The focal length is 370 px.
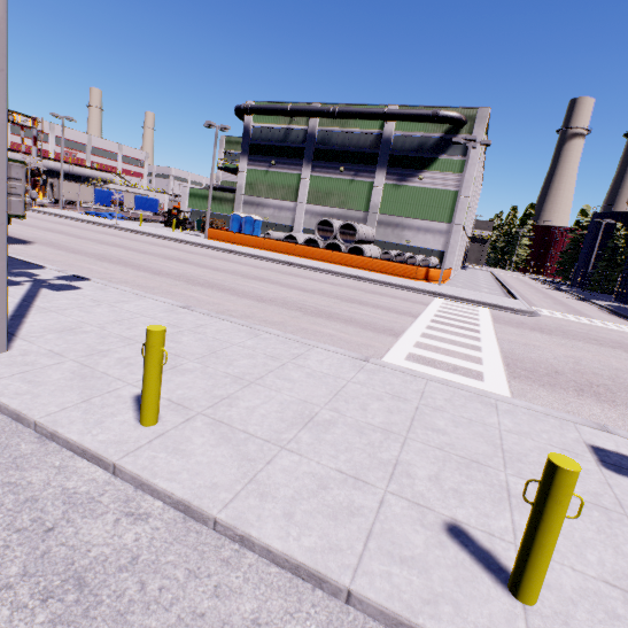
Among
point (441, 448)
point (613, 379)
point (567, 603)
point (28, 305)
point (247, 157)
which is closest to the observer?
point (567, 603)

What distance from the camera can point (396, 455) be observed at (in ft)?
15.2

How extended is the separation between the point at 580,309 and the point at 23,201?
3563cm

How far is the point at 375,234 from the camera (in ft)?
120

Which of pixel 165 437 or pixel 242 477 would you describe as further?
pixel 165 437

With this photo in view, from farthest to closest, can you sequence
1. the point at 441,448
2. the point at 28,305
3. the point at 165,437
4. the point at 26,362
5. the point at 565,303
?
the point at 565,303 → the point at 28,305 → the point at 26,362 → the point at 441,448 → the point at 165,437

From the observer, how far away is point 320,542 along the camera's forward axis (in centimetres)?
321

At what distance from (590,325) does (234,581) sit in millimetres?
23910

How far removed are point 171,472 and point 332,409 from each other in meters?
2.48

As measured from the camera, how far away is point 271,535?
319 centimetres

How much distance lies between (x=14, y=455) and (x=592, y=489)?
6579 millimetres

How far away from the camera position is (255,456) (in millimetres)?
4184

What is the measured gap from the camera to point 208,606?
8.88 ft

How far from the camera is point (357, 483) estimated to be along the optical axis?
4008 mm

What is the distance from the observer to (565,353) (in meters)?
12.8

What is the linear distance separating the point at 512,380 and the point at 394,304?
8194 mm

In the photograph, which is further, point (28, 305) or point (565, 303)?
point (565, 303)

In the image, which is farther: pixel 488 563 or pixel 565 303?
pixel 565 303

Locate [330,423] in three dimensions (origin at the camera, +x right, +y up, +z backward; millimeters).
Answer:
(225, -1496, -5147)

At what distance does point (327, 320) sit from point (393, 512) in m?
8.40

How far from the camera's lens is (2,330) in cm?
554

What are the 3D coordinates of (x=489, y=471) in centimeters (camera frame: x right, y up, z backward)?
(218, -194, -462)

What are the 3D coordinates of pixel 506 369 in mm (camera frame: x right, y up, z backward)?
(5169, -1452, -9862)
